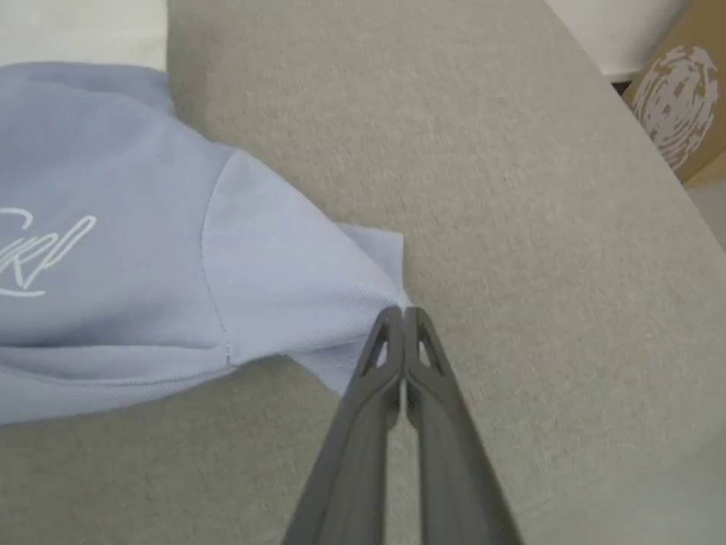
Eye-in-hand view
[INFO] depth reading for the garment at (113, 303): 18.4 centimeters
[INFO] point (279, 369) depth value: 19.5 centimeters
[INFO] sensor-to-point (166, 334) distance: 18.5 centimeters
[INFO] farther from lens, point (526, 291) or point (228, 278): point (526, 291)
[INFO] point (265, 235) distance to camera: 18.2 centimeters
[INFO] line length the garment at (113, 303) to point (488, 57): 32.8 centimeters
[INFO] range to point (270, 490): 17.6 centimeters
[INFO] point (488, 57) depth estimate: 31.3 centimeters
